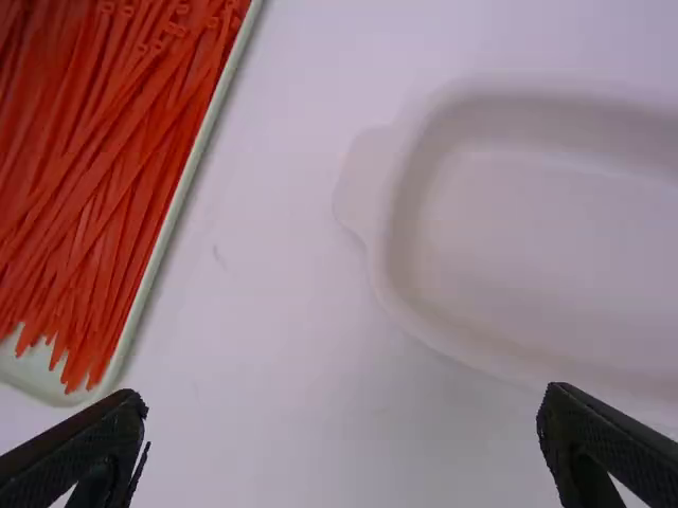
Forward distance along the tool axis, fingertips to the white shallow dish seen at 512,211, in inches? Around 5.9 in.
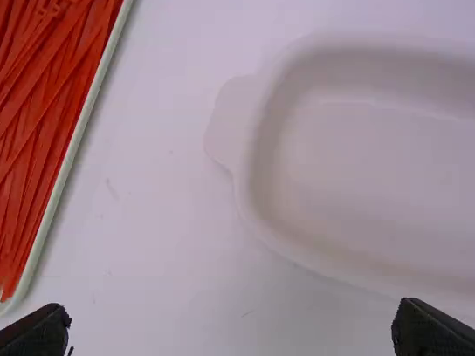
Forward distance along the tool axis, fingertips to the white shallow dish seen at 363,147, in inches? Around 6.0 in.
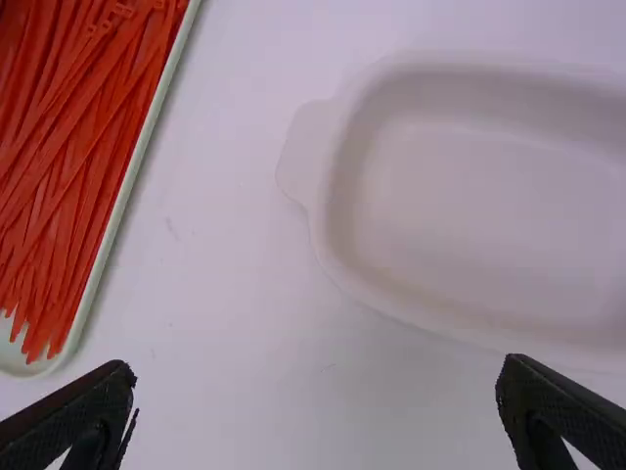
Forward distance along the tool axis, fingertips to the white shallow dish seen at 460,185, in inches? Around 6.1 in.
